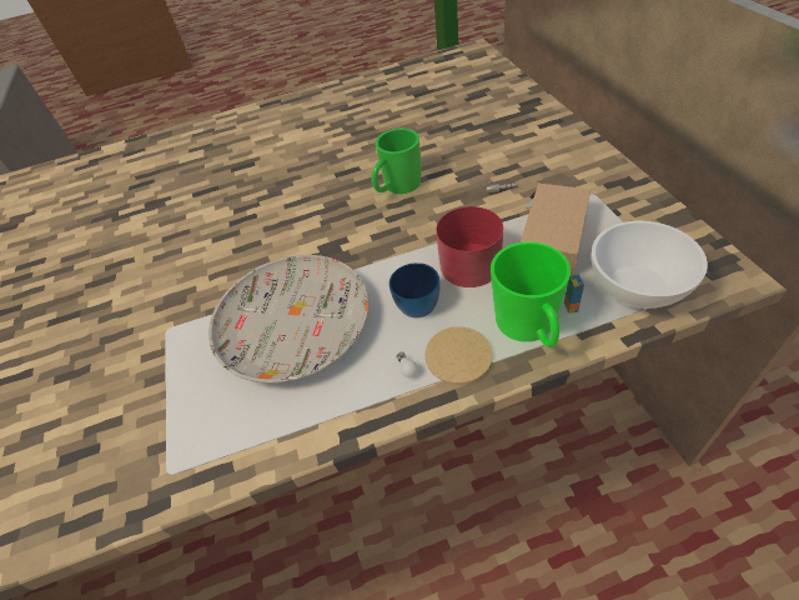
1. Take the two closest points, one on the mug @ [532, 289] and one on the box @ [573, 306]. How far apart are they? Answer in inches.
0.5 inches
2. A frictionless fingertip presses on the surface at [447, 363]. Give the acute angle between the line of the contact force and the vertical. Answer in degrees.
0°
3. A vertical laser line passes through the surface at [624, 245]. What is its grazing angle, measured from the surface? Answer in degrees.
29°
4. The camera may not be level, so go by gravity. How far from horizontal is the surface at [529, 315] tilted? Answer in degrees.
85°
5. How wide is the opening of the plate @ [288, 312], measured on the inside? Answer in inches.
8.4 inches
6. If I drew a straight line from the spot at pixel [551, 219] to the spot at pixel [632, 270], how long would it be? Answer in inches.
5.2 inches
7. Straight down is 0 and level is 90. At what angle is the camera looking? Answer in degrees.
41°
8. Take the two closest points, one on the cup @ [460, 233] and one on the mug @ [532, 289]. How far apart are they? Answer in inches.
1.3 inches
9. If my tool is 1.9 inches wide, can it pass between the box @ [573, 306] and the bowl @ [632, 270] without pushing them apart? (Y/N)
N
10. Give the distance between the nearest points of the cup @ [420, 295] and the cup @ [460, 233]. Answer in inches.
1.0 inches
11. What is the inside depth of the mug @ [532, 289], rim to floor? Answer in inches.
3.5 inches
